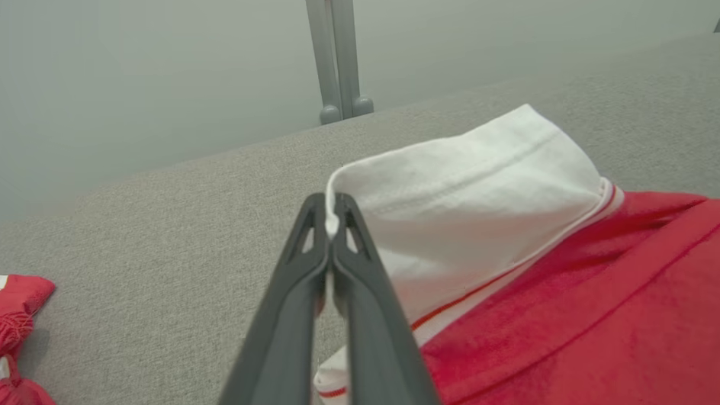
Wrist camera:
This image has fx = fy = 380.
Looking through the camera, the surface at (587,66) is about 46.0 cm away.
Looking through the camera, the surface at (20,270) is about 27.9 cm away.
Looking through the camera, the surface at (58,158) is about 59.6 cm away.
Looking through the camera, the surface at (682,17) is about 86.4 cm away.
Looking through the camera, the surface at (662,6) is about 82.6 cm away.
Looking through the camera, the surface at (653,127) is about 34.0 cm away.
